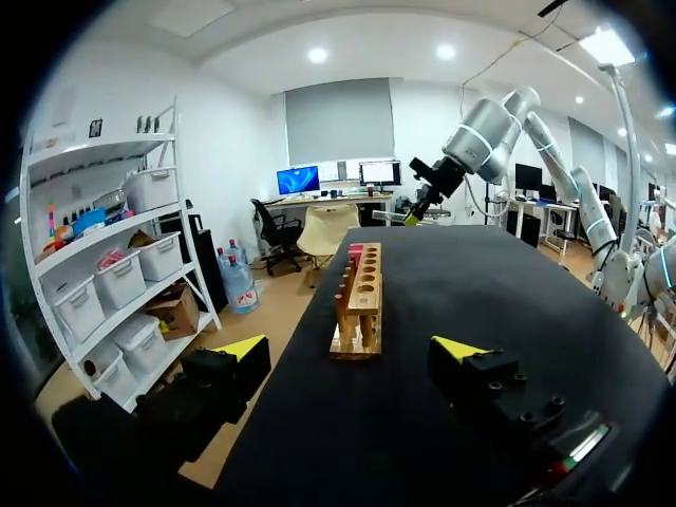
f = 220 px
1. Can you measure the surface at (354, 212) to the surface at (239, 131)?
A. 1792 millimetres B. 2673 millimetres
A.
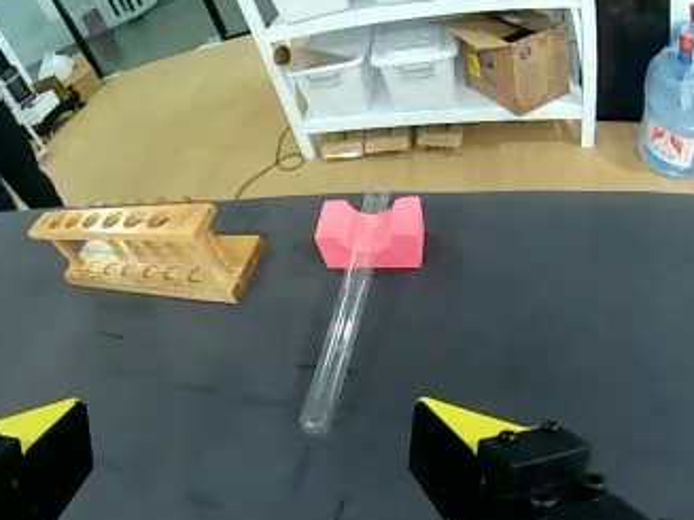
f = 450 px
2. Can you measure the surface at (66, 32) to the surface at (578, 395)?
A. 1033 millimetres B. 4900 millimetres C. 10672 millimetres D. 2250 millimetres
B.
